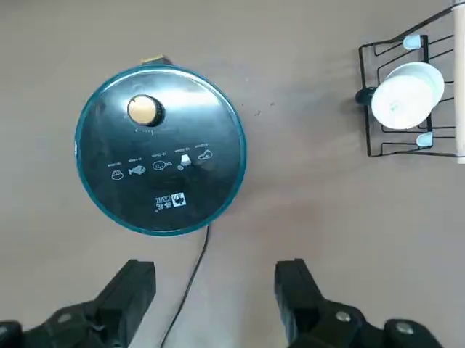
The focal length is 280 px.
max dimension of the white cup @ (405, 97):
5.3 inches
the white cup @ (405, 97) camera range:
17.2 inches
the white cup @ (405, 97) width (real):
3.4 inches
